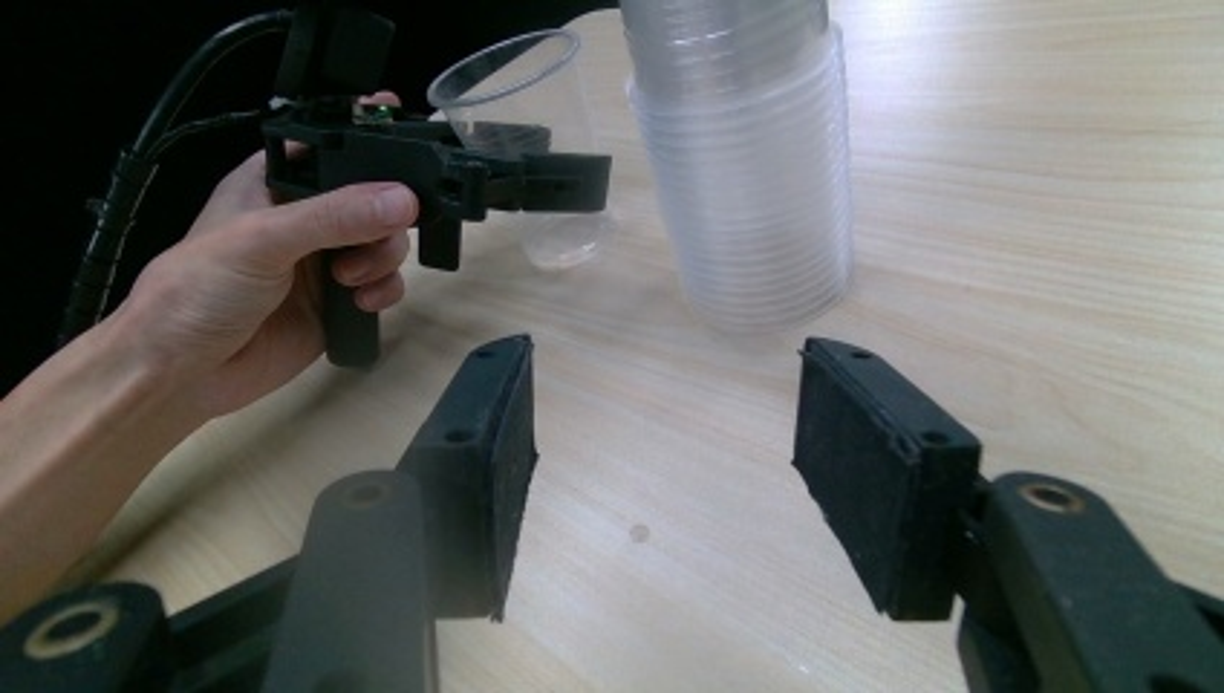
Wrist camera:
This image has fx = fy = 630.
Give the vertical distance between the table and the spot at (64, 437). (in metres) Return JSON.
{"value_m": 0.057}
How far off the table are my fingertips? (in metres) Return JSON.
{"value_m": 0.090}
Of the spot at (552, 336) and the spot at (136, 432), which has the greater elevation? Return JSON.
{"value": "spot at (136, 432)"}
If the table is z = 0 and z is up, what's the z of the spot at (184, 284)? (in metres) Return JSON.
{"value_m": 0.083}
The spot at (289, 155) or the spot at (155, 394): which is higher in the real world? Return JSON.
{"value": "spot at (289, 155)"}
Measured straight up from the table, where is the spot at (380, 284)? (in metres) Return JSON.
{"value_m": 0.041}
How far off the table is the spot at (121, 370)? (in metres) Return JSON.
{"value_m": 0.065}
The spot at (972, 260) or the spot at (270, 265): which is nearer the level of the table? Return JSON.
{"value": "spot at (972, 260)"}
